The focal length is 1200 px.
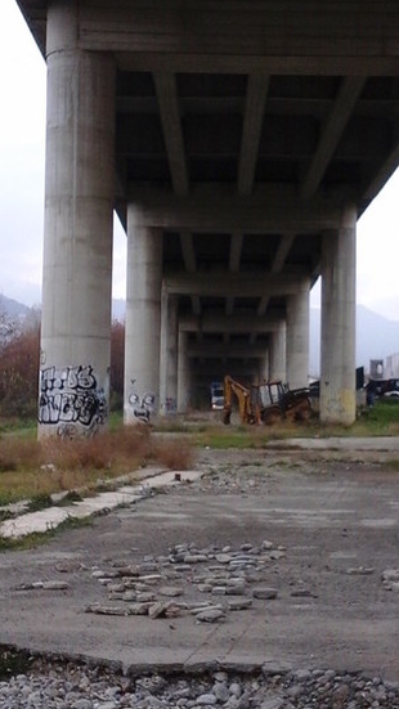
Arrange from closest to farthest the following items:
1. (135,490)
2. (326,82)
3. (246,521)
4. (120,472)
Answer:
(246,521)
(135,490)
(120,472)
(326,82)

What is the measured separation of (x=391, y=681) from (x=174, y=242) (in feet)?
188

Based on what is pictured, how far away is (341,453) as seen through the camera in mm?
29665

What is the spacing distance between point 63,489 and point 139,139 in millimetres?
27890

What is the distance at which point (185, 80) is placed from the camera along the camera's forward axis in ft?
118

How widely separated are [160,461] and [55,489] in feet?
26.2

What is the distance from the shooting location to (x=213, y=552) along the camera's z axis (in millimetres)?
10256

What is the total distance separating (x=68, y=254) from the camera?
91.9 ft

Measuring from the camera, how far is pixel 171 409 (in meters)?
68.4

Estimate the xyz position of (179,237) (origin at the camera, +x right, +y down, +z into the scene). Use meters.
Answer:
(-0.98, -5.77, 59.06)

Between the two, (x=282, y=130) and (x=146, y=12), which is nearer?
(x=146, y=12)

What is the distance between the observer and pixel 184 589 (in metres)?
8.16

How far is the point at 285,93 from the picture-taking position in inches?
1426

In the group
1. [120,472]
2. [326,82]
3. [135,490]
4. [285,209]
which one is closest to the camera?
[135,490]

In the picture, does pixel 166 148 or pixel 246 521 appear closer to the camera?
pixel 246 521

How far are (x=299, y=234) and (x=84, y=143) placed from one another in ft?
97.9

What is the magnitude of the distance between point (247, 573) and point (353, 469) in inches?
610

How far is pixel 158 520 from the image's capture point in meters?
13.1

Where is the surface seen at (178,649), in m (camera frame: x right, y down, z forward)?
(-0.10, 1.46, 6.06)

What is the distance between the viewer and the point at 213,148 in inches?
1673

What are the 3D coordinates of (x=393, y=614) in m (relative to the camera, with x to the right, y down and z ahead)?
(1.14, 1.53, 7.13)

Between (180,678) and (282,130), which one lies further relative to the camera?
(282,130)

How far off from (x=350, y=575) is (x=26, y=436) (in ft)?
73.5
